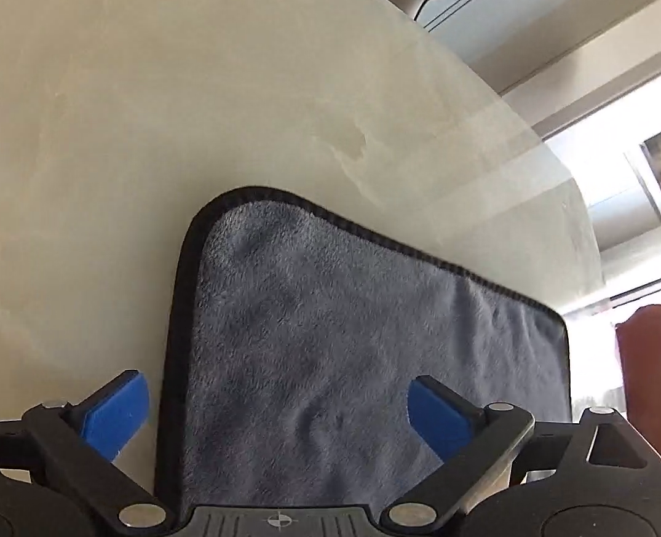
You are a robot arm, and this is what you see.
### Does point x=166, y=39 or point x=578, y=74 sit farther from the camera?
Point x=578, y=74.

### Which one is deeper in the image, point x=106, y=205 or point x=329, y=190?
Point x=329, y=190.

### What distance separates point x=256, y=369 from the camera?
16.0 centimetres.

### Less than 16 centimetres from the camera: is that where point x=95, y=360 is?
Yes.

